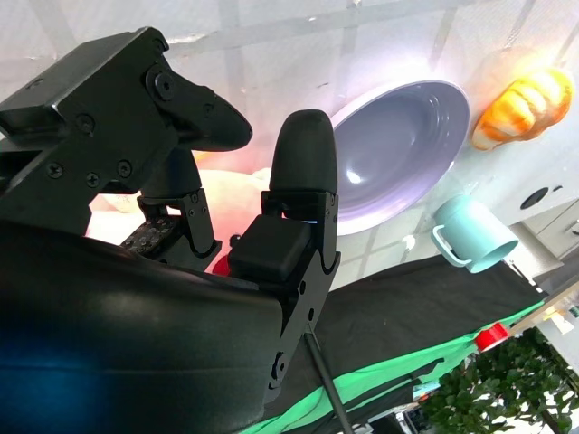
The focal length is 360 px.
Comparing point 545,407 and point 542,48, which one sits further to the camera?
point 545,407

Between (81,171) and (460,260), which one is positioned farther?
(460,260)

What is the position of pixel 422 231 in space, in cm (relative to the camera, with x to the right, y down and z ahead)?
(21.5, 2.0, 58.6)

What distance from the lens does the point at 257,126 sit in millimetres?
287

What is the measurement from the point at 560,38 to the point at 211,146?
16.75 inches

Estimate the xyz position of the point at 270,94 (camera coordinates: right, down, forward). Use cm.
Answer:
(-1.7, -9.5, 27.0)

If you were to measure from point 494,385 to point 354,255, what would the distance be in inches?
160.95

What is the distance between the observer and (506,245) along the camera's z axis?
48.0 centimetres

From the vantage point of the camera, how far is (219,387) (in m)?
0.075

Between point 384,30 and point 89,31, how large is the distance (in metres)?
0.201

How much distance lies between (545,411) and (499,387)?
0.431 metres

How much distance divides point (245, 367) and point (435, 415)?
501.2cm

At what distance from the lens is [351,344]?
2.804 ft

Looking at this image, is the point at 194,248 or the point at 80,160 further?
the point at 194,248

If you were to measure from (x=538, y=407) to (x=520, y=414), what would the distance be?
0.223 metres

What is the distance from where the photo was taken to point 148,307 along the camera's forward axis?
0.203ft

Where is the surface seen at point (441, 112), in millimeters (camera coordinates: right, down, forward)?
(139, -100, 330)

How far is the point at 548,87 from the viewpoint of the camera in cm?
34.5

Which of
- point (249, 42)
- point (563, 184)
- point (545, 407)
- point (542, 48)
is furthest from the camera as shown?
point (545, 407)

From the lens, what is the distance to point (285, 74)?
261 mm

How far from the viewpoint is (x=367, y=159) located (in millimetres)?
367

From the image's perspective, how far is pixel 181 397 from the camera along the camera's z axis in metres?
0.068

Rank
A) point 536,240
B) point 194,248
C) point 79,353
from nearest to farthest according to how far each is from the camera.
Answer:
point 79,353 → point 194,248 → point 536,240
